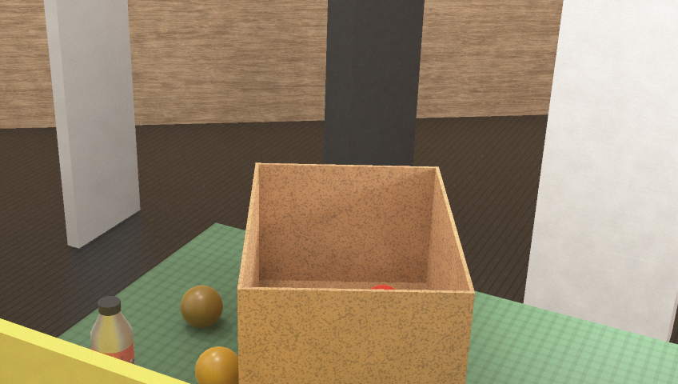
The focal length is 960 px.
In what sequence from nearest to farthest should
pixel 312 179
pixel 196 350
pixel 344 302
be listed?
pixel 344 302
pixel 196 350
pixel 312 179

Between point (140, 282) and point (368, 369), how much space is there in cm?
54.0

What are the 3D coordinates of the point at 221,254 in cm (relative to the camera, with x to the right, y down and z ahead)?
(-21.3, 11.4, 173.9)

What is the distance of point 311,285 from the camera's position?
1646 millimetres

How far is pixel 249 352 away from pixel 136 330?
331 millimetres

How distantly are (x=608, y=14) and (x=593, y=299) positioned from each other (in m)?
0.807

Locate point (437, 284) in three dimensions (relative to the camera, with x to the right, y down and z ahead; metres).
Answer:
(0.156, 0.146, 1.522)

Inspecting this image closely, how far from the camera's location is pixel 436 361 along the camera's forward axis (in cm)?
126.0

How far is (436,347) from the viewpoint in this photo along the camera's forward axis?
1.251m

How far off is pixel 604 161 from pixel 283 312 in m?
1.540

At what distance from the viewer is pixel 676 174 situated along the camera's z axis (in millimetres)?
2463

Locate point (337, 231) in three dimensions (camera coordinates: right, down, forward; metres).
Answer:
(-0.002, 0.067, 1.620)

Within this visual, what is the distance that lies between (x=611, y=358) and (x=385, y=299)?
0.463 metres

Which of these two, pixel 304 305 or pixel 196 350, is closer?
pixel 304 305

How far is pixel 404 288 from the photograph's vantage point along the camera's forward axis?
164.7 centimetres

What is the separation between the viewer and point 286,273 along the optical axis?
5.419 ft

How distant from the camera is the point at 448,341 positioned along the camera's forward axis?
124.7cm

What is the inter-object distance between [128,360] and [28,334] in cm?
31.4

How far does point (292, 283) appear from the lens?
5.409 ft

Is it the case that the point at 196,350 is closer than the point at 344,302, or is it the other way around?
the point at 344,302

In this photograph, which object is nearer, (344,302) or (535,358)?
(344,302)

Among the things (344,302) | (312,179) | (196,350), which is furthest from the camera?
(312,179)

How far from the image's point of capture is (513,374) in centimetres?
143.6
